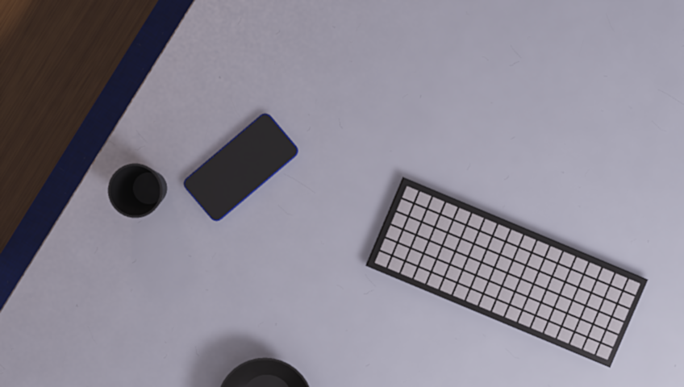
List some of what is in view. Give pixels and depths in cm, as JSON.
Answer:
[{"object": "phone", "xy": [240, 167], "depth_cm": 143.3}]

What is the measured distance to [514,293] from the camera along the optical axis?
143.4 cm

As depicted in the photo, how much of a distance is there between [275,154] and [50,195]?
1.020 m

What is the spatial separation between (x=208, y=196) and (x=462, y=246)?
13.69 inches

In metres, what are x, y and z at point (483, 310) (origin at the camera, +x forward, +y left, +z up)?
(1.434, -0.190, -0.158)

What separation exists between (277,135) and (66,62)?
0.658m

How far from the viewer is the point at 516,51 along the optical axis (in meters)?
1.435

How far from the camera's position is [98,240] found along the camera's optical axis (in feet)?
4.743

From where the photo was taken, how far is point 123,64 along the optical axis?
2285mm

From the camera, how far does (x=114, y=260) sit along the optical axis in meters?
1.447

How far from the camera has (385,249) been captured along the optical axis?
1428 millimetres

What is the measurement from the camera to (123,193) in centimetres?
139.7

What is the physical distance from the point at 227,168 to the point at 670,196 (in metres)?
0.600

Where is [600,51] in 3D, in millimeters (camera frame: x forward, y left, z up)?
(1435, -348, 192)

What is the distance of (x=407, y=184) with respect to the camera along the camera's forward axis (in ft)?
4.685
